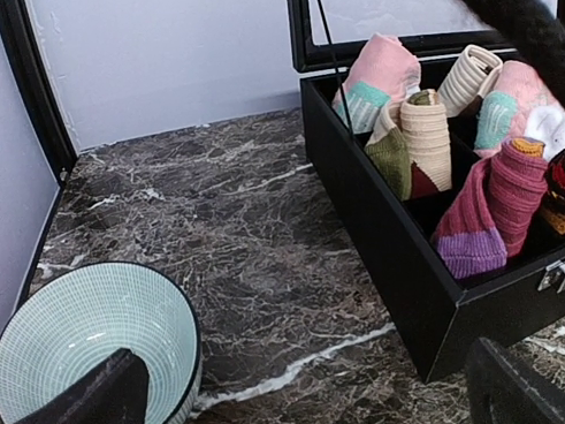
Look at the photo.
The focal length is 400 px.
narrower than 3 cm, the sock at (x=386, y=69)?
no
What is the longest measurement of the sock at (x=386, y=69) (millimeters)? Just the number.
63
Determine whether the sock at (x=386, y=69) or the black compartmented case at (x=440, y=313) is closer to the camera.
black compartmented case
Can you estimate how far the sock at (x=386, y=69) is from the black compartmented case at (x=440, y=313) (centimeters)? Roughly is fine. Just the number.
18
